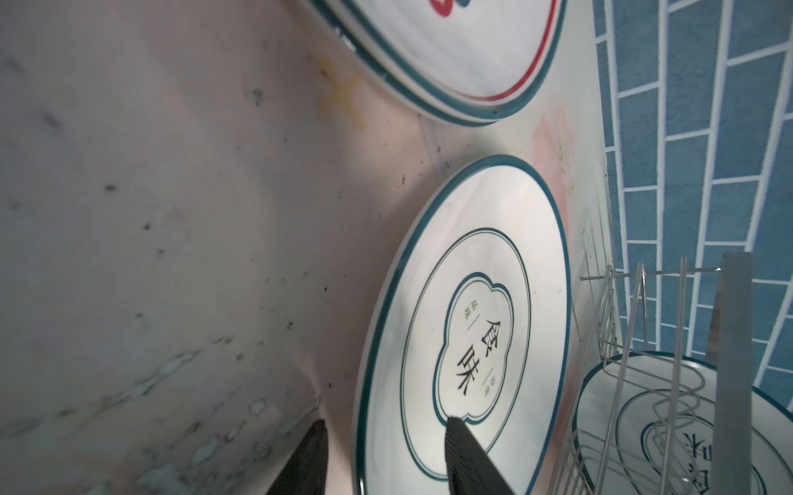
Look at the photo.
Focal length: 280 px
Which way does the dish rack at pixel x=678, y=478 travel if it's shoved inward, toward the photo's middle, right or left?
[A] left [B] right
[A]

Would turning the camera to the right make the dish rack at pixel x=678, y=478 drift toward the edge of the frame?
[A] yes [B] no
[B]

